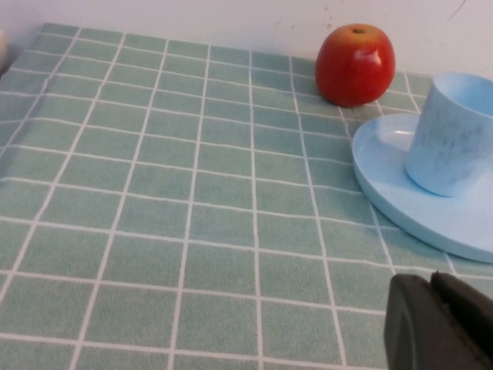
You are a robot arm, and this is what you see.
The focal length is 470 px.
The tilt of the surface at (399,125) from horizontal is 54°.
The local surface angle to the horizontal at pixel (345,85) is 84°.
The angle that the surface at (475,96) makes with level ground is 89°.
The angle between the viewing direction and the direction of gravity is 52°.
